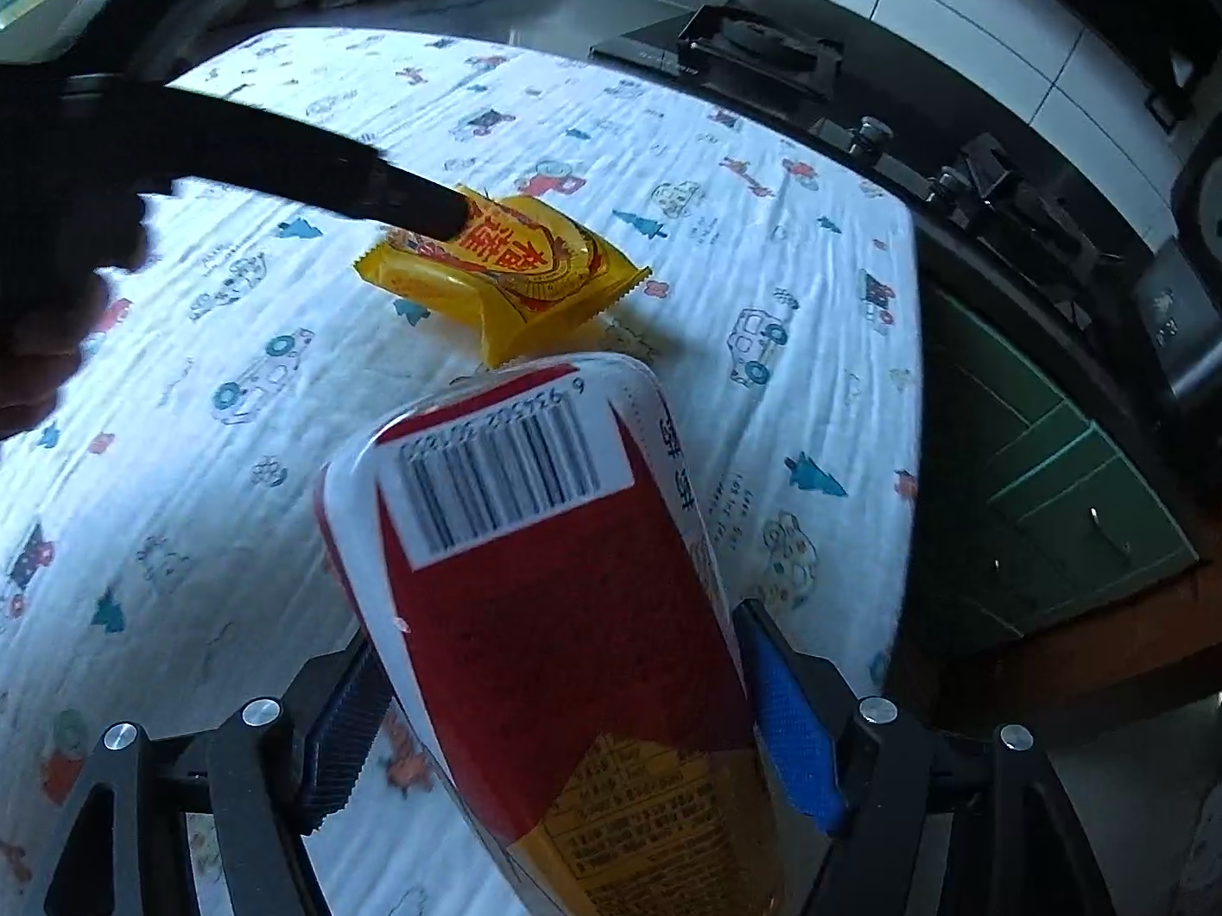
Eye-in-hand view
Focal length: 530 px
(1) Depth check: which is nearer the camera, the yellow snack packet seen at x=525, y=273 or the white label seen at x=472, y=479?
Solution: the white label
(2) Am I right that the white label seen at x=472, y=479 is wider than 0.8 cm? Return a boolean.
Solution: true
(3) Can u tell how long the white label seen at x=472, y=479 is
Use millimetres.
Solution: about 38 mm
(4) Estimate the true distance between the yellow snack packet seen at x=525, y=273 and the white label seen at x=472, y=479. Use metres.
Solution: about 0.133 m
